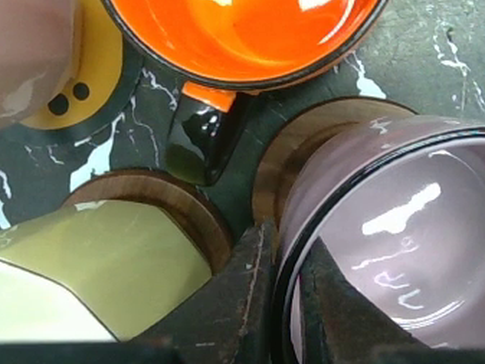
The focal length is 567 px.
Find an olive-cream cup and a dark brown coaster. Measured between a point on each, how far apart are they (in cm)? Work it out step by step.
Olive-cream cup: pixel (61, 285), depth ≈ 13.5 cm
Dark brown coaster: pixel (303, 125), depth ≈ 23.5 cm
Offset across the image ≈ 7.6 cm
Depth offset = 23.5 − 13.5 = 10.0 cm
Distance = √(offset across the image² + depth offset²) = √(7.6² + 10.0²) = 12.6 cm
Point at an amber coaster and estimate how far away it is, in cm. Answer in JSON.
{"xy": [91, 42], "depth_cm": 24.1}
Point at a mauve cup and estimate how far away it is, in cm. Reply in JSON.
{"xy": [478, 242], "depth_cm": 18.2}
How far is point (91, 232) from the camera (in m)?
0.17
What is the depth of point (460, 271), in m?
0.18
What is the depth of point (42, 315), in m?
0.13
